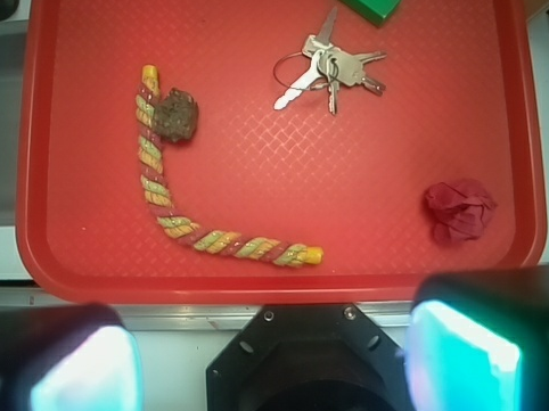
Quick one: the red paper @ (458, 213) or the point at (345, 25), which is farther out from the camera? The point at (345, 25) sits farther back.
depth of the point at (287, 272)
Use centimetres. Maybe 29 cm.
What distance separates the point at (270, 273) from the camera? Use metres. 0.29 m.
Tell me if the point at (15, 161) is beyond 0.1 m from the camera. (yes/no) Yes
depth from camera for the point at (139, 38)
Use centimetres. It's roughly 30 cm from the lens.
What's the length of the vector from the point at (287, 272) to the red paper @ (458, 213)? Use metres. Looks like 0.13 m.
